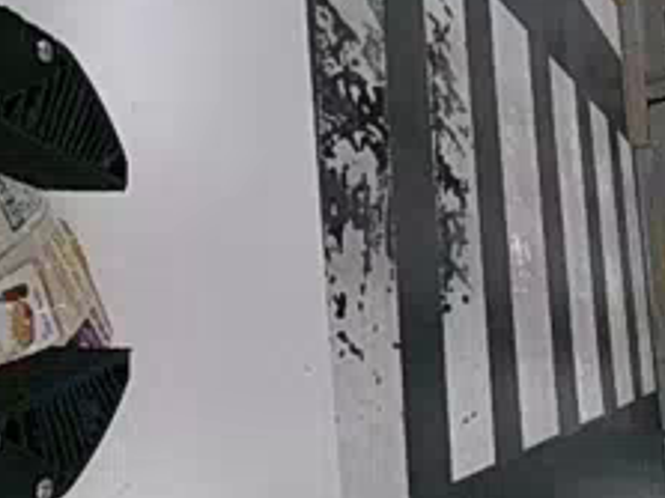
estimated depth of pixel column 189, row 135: 0.5 m
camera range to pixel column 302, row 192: 0.6 m
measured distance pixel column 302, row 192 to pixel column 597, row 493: 3.9 m
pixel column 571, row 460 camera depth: 3.5 m
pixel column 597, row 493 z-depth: 3.8 m
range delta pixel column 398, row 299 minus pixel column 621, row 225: -3.0 m
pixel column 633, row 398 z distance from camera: 4.8 m
